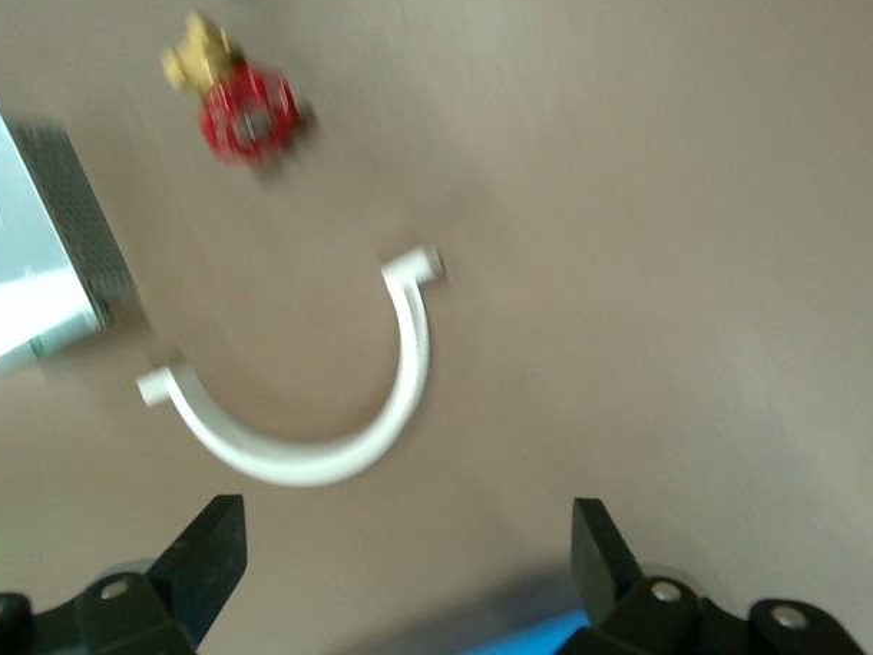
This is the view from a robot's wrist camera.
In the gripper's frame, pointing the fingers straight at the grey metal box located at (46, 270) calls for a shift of 22 centimetres left and 8 centimetres up.
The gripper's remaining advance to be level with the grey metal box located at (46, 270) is 16 centimetres.
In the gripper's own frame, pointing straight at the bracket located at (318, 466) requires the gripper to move down.
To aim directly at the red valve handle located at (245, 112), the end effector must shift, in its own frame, up.
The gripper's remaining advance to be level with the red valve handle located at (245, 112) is 12 centimetres.
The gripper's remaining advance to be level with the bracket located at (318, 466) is 15 centimetres.
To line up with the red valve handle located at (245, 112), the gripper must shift left.
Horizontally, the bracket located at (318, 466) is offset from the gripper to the left.
